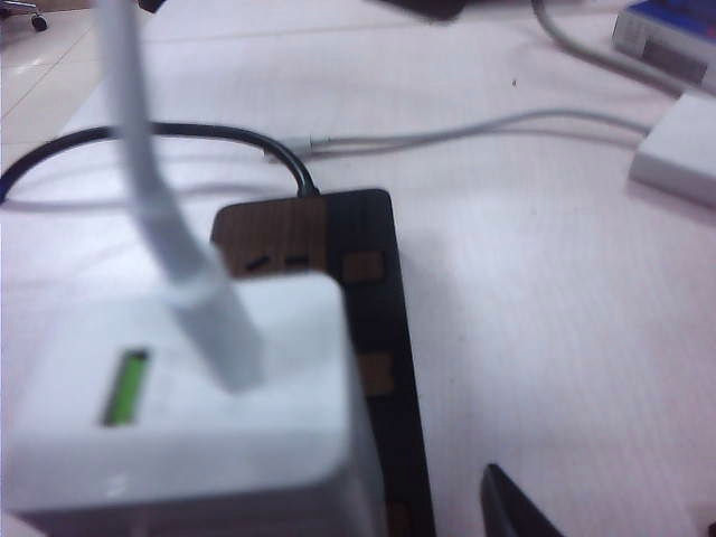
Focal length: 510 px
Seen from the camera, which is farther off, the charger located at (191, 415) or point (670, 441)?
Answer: Point (670, 441).
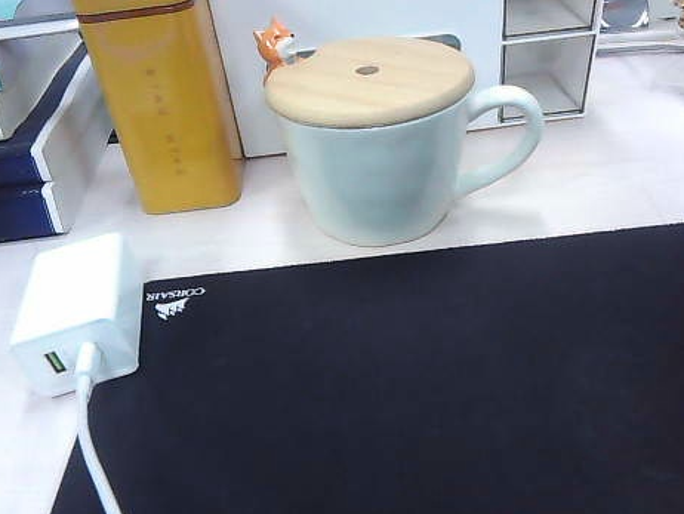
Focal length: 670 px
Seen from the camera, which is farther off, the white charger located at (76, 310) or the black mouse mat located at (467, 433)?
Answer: The white charger.
